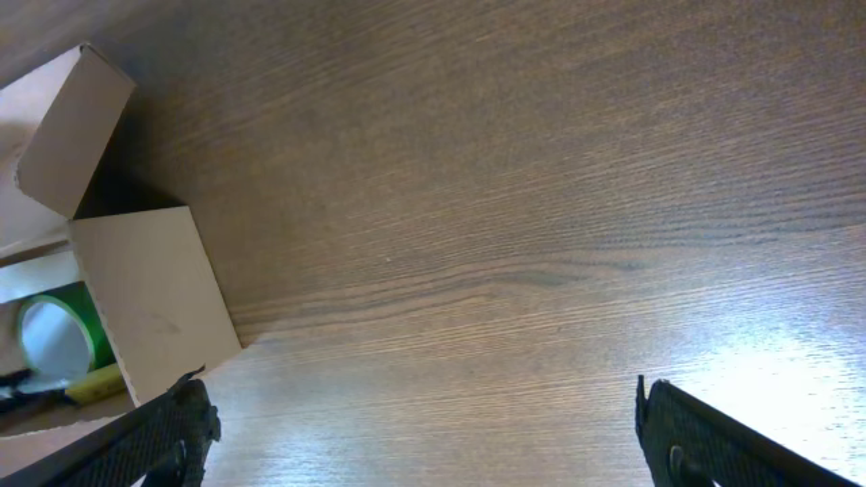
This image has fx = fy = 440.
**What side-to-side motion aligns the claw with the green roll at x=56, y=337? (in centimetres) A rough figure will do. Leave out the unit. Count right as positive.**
-32

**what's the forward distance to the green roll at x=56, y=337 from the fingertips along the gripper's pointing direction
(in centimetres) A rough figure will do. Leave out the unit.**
23

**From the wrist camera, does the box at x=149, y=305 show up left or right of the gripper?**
left

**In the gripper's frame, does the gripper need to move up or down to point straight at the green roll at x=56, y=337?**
down

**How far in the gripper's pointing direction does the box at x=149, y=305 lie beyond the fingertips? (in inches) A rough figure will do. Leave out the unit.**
7

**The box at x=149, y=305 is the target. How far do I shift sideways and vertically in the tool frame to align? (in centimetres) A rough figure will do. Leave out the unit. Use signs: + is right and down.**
-20, 10

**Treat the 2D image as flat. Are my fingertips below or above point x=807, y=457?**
above

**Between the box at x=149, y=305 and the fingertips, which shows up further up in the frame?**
the box at x=149, y=305

